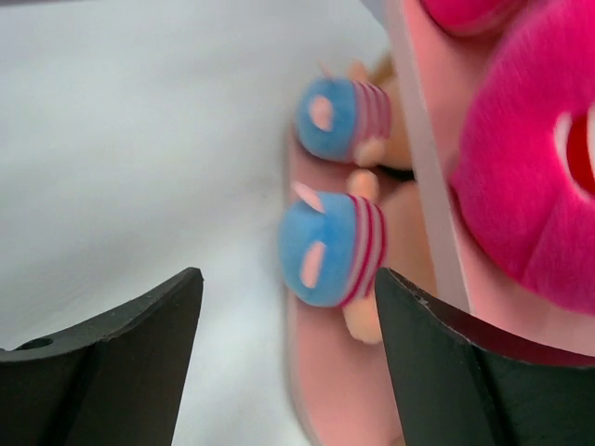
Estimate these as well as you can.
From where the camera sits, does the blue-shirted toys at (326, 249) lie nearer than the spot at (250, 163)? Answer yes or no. yes
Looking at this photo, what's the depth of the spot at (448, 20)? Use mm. Looks like 217 mm.
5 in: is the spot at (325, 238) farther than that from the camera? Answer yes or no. yes
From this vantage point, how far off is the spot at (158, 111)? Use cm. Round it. It's roughly 34 cm from the lens.
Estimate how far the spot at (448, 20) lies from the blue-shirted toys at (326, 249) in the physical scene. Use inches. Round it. It comes to 6 in.
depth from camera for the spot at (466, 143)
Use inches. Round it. Maybe 6 in.
